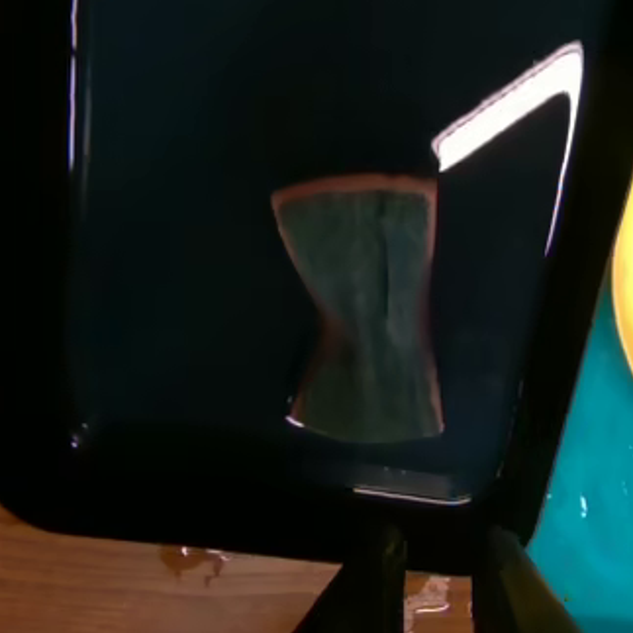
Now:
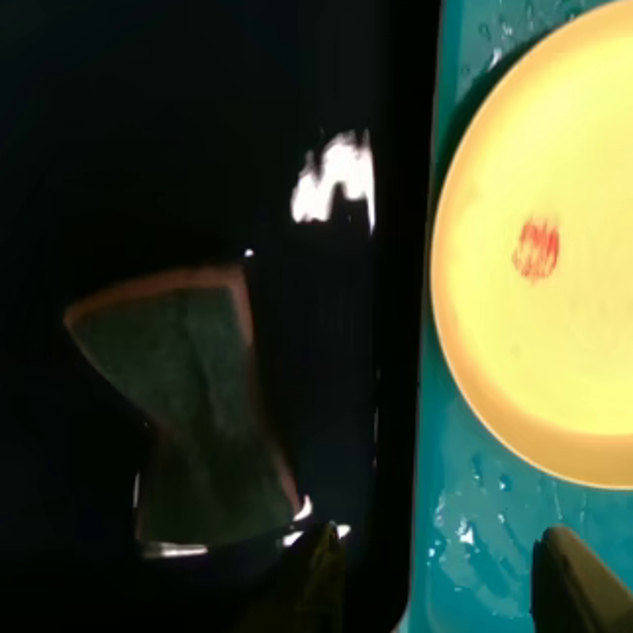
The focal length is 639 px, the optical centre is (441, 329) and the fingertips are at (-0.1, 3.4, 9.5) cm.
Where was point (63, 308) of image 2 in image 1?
[272, 189]
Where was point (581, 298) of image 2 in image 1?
out of view
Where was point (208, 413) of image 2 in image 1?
[383, 315]
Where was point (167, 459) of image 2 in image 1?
[335, 350]
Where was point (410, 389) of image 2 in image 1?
[578, 329]
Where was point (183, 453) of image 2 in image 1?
[354, 348]
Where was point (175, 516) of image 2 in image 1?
[334, 404]
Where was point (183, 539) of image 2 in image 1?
[335, 429]
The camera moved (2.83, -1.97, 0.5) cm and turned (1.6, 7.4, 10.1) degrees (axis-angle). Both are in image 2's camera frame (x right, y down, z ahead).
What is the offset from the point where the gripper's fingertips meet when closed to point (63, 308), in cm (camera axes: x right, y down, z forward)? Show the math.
Match in image 1: (272, 189)
Lens distortion: small
Without the rotation = (272, 189) rotated by (-1.6, -7.4, -10.1) degrees = (160, 242)
Shift in x = 160 - 63 = 97 px
Pixels from centre = 160 - 441 = -281 px
Depth = (focal length × move right - pixels from centre × move ahead) / shift = (639 × 2.83 - (-281) × 0.5) / 97 = (1808.37 - (-140.5)) / 97 = 1948.87 / 97 = 20.1 cm
Right of the camera = (x - centre x) × depth / focal length = (63 - 441) × 20.1 / 639 = -11.9 cm
Down from the camera = (y - centre y) × depth / focal length = (308 - 329) × 20.1 / 639 = -0.7 cm
Offset = (right, down, depth) - fingertips = (-11.9, -0.7, 20.1) - (-0.1, 3.4, 9.5) = (-11.8, -4.1, 10.6) cm
If I closed now, would that point be between the fingertips? no
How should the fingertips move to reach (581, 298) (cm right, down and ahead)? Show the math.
Match in image 1: out of view, so can't triangulate
Depth by eye ≈ 25.3 cm
Right of the camera = (x - centre x) × depth / focal length = (581 - 441) × 25.3 / 639 = 5.5 cm
Down from the camera = (y - centre y) × depth / focal length = (298 - 329) × 25.3 / 639 = -1.2 cm
Offset = (right, down, depth) - fingertips = (5.5, -1.2, 25.3) - (-0.1, 3.4, 9.5) = (5.6, -4.6, 15.8) cm
If I closed now, would that point be between the fingertips? no
